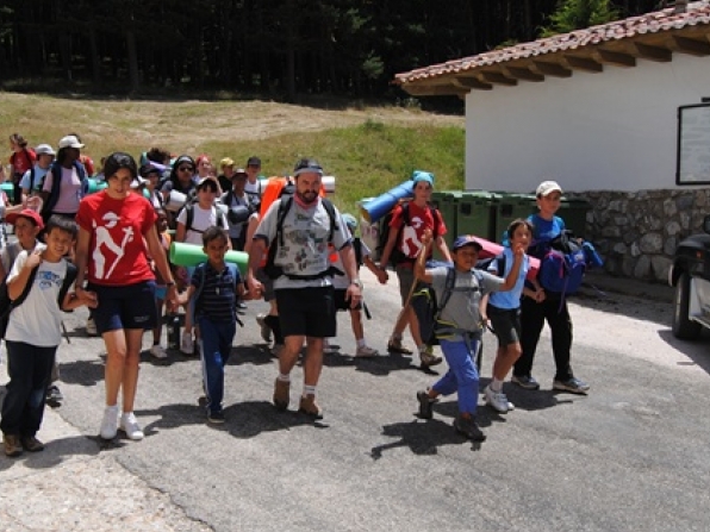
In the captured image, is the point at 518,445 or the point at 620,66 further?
the point at 620,66

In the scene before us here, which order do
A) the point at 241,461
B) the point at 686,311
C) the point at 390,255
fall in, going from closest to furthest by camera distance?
the point at 241,461 < the point at 390,255 < the point at 686,311

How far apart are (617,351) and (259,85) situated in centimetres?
5134

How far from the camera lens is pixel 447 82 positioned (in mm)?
16507

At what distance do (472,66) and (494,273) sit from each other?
31.0 ft

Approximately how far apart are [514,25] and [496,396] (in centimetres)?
5573

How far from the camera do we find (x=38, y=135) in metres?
30.0

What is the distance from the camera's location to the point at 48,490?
5.03 m

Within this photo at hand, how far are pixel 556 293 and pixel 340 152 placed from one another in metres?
24.1

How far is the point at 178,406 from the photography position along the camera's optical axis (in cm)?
667

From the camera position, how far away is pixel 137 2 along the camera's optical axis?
1928 inches

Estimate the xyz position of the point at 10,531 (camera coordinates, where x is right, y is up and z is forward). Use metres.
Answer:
(-1.81, -1.39, 4.56)

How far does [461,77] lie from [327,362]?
30.6ft

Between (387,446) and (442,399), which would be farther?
(442,399)

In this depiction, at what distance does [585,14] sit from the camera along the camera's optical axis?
36698 mm

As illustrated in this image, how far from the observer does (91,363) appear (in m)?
7.92

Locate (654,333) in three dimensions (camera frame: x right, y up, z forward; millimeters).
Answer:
(3302, -753, 9950)

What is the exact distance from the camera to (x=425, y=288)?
699cm

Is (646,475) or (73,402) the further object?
(73,402)

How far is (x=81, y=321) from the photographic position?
966 centimetres

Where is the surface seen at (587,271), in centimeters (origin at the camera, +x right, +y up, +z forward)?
(357, -10, 1386)

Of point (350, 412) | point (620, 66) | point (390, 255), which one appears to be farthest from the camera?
point (620, 66)

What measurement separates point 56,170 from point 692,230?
8450mm
